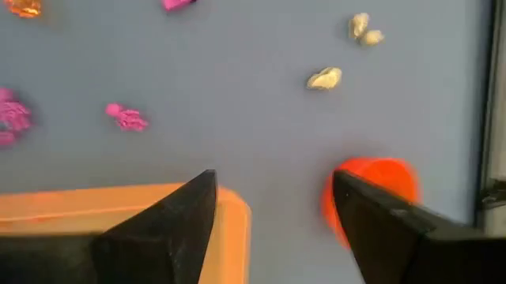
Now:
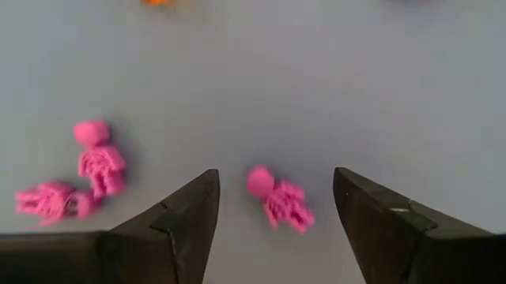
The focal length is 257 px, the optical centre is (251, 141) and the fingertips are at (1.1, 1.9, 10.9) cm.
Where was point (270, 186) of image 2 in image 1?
[118, 110]
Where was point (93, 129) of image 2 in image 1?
[2, 92]
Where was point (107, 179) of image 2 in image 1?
[17, 120]
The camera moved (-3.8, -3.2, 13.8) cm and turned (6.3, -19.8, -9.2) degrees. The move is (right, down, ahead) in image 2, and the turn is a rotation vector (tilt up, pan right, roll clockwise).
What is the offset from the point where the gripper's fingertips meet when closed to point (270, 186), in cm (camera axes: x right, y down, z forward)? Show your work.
In image 1: (118, 110)
Lens distortion: small
Without the rotation = (118, 110) rotated by (-6.3, 19.8, 9.2) degrees = (221, 128)
Disparity in y = 128 − 186 = -58 px
Pixels from centre = 128 − 141 = -13 px
Depth = (focal length × move down − pixels from centre × move ahead) ÷ disparity = (257 × (-3.2) − (-13) × 13.8) ÷ (-58) = (-822.4 − (-179.4)) ÷ (-58) = -643 ÷ (-58) = 11.1 cm
Right of the camera = (x − centre x) × depth ÷ focal length = (270 − 251) × 11.1 ÷ 257 = 0.8 cm
Down from the camera = (y − centre y) × depth ÷ focal length = (186 − 141) × 11.1 ÷ 257 = 1.9 cm
From the fingertips = (right, down, depth) − fingertips = (0.8, 1.9, 11.1) − (1.1, 1.9, 10.9) = (-0.3, 0.0, 0.2) cm
Between the fingers? yes
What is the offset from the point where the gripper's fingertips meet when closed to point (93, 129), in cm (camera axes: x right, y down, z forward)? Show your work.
In image 1: (2, 92)
Lens distortion: small
Without the rotation = (2, 92) rotated by (-6.3, 19.8, 9.2) degrees = (143, 104)
Disparity in x = 143 − 93 = 50 px
Pixels from centre = 143 − 251 = -108 px
Depth = (focal length × move right − pixels from centre × move ahead) ÷ disparity = (257 × (-3.8) − (-108) × 13.8) ÷ 50 = (-976.6 − (-1490.4)) ÷ 50 = 513.8 ÷ 50 = 10.3 cm
Right of the camera = (x − centre x) × depth ÷ focal length = (93 − 251) × 10.3 ÷ 257 = -6.3 cm
Down from the camera = (y − centre y) × depth ÷ focal length = (129 − 141) × 10.3 ÷ 257 = -0.5 cm
From the fingertips = (right, down, depth) − fingertips = (-6.3, -0.5, 10.3) − (1.1, 1.9, 10.9) = (-7.4, -2.4, -0.6) cm
Between the fingers? no
